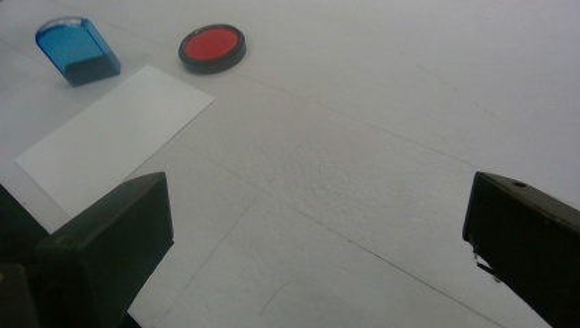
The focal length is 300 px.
farther target (the surface at [482, 290], the surface at [234, 17]): the surface at [234, 17]
the surface at [220, 207] vs the surface at [89, 58] closest: the surface at [220, 207]
nearer to lens (the surface at [560, 122] / the surface at [209, 21]): the surface at [560, 122]
